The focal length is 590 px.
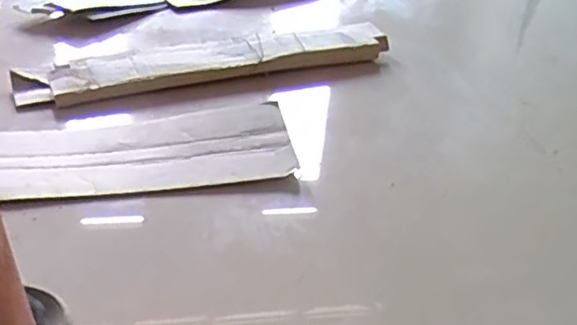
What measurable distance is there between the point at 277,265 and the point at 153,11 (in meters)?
0.84

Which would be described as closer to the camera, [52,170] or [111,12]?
[52,170]

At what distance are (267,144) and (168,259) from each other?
0.810 ft

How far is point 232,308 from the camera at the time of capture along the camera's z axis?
1.976ft

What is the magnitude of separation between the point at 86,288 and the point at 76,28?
0.80m

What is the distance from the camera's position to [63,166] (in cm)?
78.4

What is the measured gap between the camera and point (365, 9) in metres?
1.52

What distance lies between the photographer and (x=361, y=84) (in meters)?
1.10

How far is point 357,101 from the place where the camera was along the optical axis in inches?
41.70

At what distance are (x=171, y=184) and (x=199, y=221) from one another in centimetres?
9.1

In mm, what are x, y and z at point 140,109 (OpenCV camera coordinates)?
(-227, -81, 910)

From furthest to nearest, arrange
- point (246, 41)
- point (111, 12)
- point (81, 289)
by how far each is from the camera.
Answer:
point (111, 12) > point (246, 41) > point (81, 289)

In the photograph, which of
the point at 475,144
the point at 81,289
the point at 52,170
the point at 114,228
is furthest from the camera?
the point at 475,144

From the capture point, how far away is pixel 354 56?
1151 mm

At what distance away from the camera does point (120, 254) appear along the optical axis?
2.124 ft

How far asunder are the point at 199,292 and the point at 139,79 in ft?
1.57

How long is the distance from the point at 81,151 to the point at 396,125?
0.53 meters

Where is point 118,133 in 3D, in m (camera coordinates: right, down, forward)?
(-0.245, -0.043, 0.855)

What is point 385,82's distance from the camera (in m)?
1.16

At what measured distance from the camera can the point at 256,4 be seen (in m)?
1.41

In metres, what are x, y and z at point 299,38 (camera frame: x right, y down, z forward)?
(0.021, -0.239, 1.139)

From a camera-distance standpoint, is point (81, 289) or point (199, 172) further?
point (199, 172)
